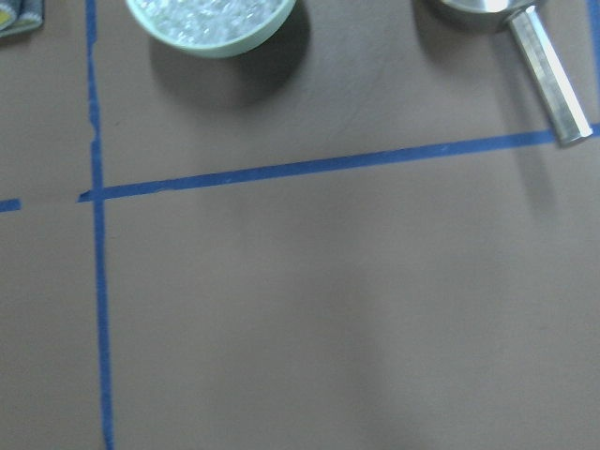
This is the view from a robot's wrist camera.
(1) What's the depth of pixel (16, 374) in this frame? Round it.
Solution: Estimated at 37 centimeters.
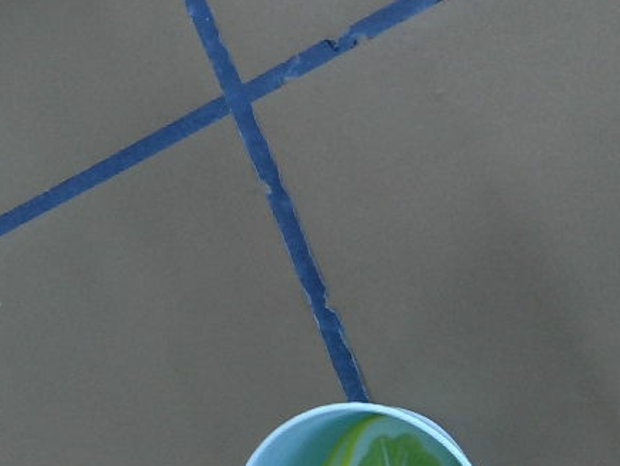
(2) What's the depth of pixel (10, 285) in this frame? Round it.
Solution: Estimated at 32 centimeters.
